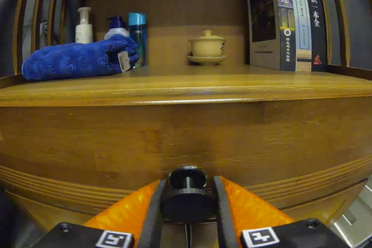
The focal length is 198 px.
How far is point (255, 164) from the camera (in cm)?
15.4
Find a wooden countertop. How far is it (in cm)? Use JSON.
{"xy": [183, 87], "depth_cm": 15.0}
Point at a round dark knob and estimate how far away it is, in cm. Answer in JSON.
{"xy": [188, 196], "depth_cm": 11.3}
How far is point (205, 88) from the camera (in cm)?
14.8
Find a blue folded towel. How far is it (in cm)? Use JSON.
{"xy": [78, 58], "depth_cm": 23.7}
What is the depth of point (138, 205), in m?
0.105
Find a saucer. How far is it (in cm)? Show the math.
Location: (207, 61)
Endpoints: (189, 60), (224, 60)
Span in pixels = 224 - 189 = 35 px
Physical span ≈ 7.5 cm
Distance = focal length * physical span / span in pixels = 198 * 7.5 / 35 = 42.4 cm
